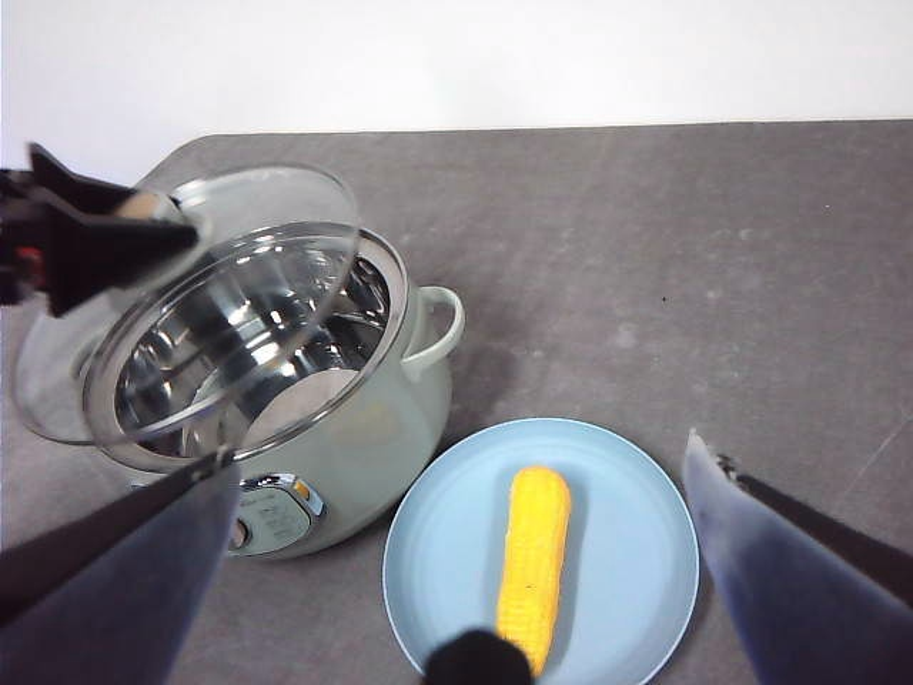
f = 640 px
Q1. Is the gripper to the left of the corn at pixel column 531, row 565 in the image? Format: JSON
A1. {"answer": true}

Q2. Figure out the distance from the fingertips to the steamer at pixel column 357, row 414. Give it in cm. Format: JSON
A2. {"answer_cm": 27.3}

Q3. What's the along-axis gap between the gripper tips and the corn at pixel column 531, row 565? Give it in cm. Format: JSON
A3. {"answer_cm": 19.6}

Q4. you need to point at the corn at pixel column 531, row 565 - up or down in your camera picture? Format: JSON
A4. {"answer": "down"}

